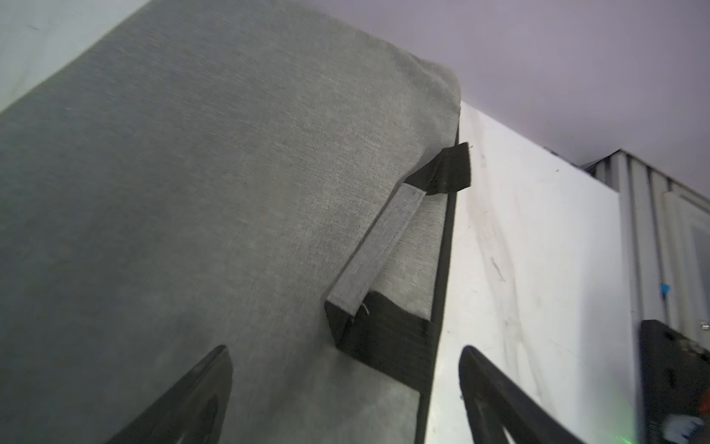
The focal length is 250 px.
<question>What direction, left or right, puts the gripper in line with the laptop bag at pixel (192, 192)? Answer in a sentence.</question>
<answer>Measured against the claw, the laptop bag at pixel (192, 192) lies left.</answer>
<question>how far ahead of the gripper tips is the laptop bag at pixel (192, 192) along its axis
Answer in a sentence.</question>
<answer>Counting only the direction the gripper points, the laptop bag at pixel (192, 192) is ahead of the jaw tips by 0.079 metres.</answer>
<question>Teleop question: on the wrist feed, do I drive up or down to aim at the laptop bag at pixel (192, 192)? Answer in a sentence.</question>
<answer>In the camera picture, the jaws need to travel toward the laptop bag at pixel (192, 192) by going up.</answer>
